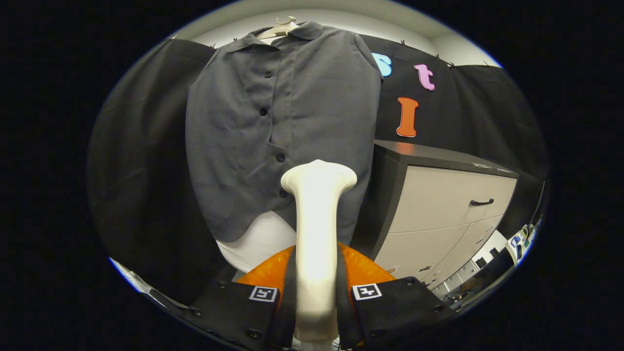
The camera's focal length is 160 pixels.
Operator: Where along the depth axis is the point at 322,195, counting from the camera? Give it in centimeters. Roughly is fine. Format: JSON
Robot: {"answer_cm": 14}
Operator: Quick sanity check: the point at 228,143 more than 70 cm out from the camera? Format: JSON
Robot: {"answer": false}
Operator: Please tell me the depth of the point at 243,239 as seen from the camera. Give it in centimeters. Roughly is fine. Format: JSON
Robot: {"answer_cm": 33}
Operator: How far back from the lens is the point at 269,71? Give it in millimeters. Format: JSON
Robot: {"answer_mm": 246}
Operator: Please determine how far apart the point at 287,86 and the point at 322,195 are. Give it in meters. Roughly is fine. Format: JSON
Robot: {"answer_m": 0.26}
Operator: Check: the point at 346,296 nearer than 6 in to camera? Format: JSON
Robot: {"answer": true}
